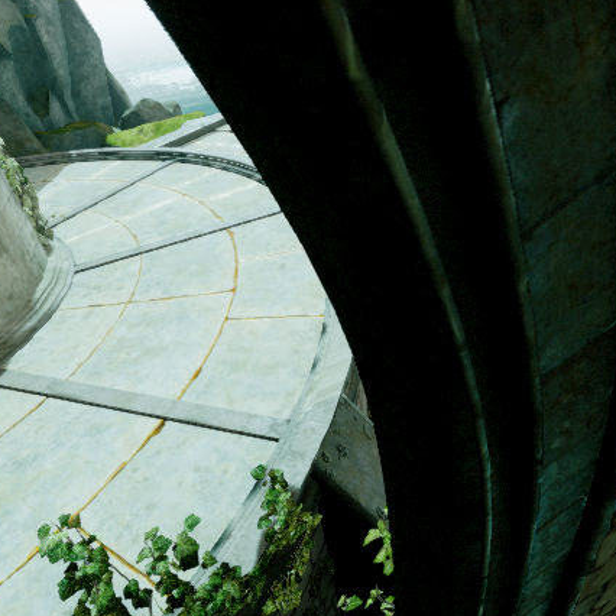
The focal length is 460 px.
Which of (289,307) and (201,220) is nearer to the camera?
(289,307)

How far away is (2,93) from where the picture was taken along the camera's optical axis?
41.7 feet

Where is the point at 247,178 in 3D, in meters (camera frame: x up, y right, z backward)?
(2.71, -1.23, -9.81)

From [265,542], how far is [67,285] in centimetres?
525

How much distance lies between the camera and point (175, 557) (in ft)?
10.3

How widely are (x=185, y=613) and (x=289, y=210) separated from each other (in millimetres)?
2906

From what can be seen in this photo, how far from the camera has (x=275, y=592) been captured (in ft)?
10.2

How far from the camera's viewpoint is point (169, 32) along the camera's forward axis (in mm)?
818

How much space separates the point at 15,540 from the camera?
379cm

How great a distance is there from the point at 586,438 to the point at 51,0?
1813cm

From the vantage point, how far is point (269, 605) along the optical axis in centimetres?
302

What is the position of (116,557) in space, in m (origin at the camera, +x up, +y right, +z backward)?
(-1.86, -1.41, -3.54)

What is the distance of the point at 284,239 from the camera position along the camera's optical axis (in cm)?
737

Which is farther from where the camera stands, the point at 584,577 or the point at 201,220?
the point at 201,220

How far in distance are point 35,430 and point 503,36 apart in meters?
5.35

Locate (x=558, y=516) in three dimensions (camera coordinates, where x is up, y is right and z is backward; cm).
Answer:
(-61, 74, -131)

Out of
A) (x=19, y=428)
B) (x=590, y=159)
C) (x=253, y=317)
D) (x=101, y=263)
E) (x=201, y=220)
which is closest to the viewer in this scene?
(x=590, y=159)

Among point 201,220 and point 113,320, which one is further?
point 201,220

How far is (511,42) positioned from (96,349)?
5.92 metres

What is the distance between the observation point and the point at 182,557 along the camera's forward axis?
3155mm

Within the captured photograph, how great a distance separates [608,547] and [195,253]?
6.66 m

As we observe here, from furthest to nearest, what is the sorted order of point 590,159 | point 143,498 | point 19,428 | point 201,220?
point 201,220, point 19,428, point 143,498, point 590,159

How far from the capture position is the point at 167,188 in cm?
989
